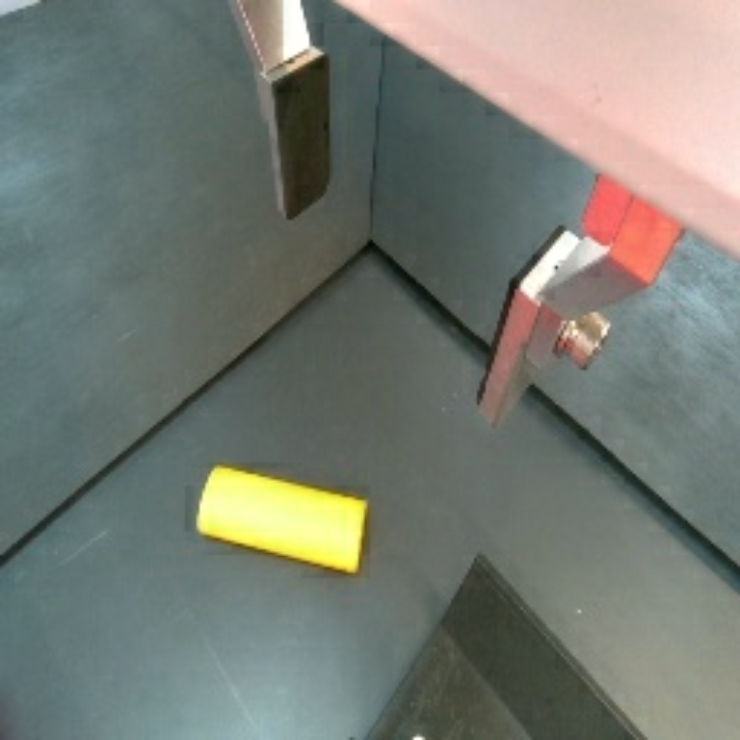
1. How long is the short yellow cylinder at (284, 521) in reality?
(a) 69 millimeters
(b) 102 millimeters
(b) 102 millimeters
